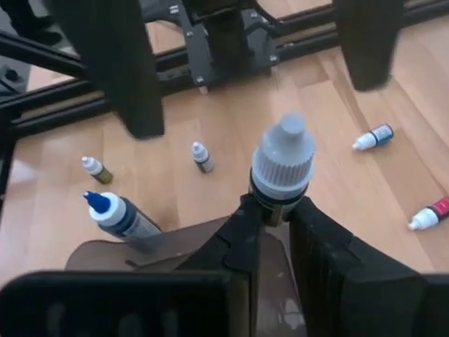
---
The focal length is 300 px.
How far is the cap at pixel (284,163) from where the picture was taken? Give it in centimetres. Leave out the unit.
8.0
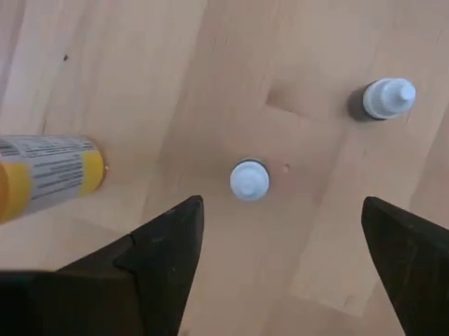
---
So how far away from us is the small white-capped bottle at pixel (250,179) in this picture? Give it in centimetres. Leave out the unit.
12.6
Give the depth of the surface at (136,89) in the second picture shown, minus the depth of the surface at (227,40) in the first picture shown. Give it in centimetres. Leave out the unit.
-23.6
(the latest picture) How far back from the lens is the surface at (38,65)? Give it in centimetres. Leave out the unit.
17.5
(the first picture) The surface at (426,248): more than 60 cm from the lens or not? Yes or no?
no
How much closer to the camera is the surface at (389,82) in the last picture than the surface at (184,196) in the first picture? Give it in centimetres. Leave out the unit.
25.2
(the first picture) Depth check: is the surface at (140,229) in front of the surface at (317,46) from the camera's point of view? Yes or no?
yes
